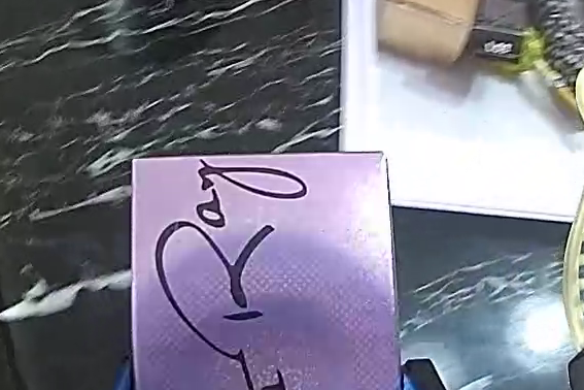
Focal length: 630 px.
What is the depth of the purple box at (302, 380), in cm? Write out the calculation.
Actual size ≈ 4.8 cm
Edges: (135, 387), (399, 377)
Apparent size = √((399 - 135)² + (387 - 377)²) = 264 px
Distance from the camera = focal length × actual size / apparent size = 630 × 4.8 / 264 = 11.5 cm
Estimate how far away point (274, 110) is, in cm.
30.5
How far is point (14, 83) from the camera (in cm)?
30.9
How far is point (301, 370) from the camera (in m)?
0.110
